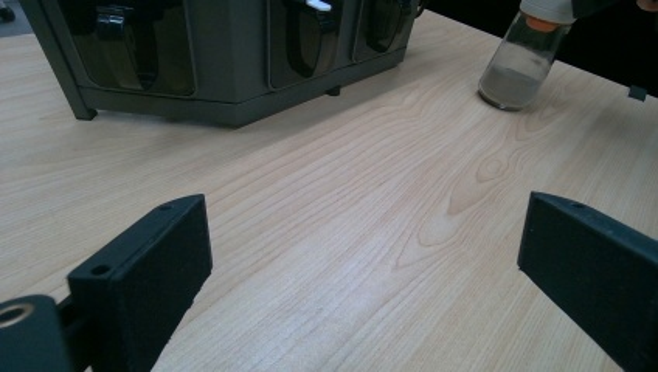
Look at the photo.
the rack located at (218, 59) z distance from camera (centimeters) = 25.2
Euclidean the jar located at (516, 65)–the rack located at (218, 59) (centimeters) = 29.6
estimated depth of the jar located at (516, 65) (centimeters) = 34.9
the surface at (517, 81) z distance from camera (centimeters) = 35.6
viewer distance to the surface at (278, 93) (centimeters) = 30.8
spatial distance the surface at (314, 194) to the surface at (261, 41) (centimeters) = 12.7
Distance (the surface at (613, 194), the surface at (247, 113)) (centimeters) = 32.9
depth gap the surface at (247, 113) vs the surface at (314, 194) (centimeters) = 4.4
